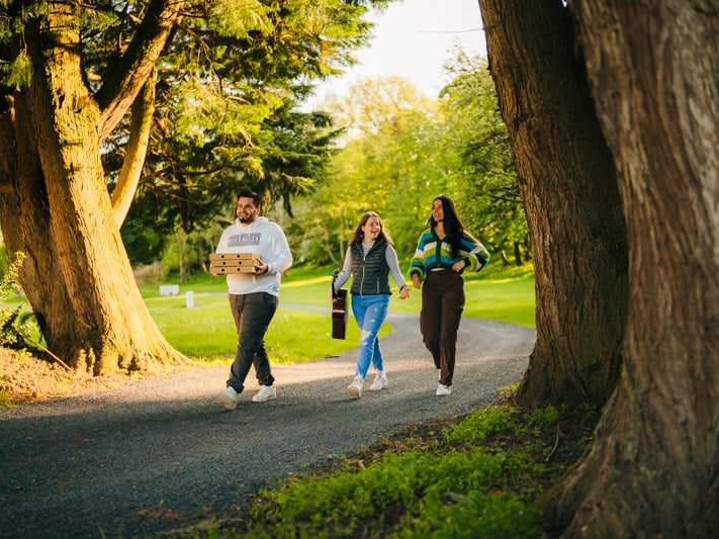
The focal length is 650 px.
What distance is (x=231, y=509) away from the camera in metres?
3.88

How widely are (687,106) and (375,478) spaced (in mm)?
2606

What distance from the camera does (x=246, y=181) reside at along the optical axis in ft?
48.2

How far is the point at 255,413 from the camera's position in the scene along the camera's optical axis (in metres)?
6.84

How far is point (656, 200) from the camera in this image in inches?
116

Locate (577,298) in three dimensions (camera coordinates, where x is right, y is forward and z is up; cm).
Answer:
(161, 485, -22)

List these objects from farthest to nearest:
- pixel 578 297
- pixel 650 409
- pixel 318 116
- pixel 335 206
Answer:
pixel 335 206
pixel 318 116
pixel 578 297
pixel 650 409

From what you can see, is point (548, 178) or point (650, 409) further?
point (548, 178)

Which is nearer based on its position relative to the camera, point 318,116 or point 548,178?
point 548,178

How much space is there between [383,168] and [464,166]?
3590cm

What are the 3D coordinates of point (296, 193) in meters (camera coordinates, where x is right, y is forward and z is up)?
(-1.48, 15.36, 1.78)

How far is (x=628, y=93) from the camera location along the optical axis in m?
2.98

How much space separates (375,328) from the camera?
25.0ft

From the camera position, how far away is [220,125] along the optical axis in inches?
413

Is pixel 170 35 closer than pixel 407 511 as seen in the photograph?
No

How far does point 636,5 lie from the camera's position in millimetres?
2935

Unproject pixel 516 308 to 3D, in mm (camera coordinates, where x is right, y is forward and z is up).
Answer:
(5974, 25039, -1504)

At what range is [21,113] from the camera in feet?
31.2

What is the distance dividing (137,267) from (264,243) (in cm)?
5901

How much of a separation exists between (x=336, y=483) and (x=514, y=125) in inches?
117

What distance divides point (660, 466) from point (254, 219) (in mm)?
5430

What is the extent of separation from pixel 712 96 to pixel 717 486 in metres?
1.69

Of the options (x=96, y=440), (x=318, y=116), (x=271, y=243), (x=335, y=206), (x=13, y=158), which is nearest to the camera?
(x=96, y=440)
